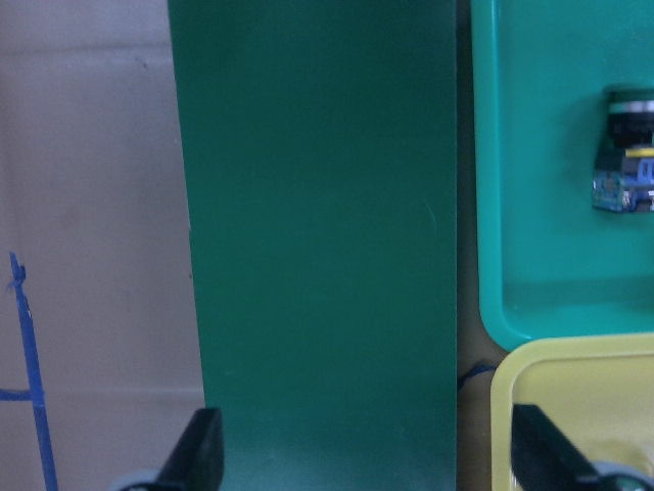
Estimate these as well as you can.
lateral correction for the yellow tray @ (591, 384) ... right by 18 centimeters
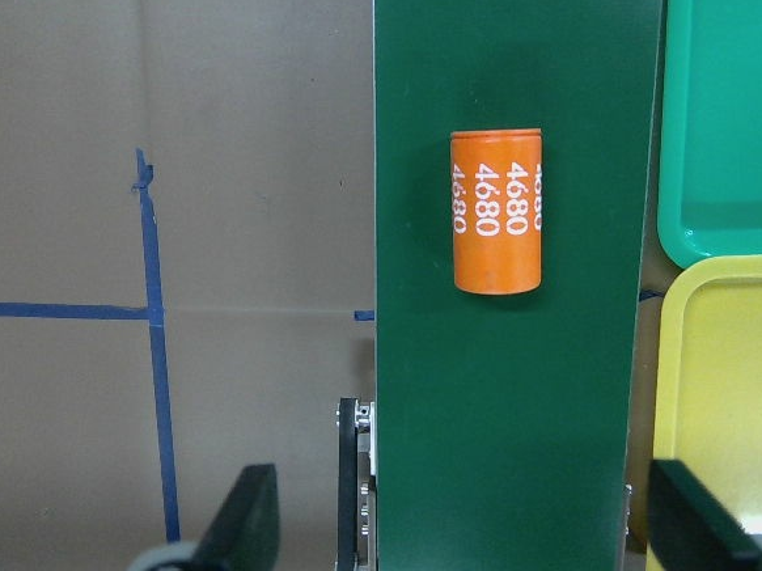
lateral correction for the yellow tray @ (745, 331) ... right by 21 centimeters
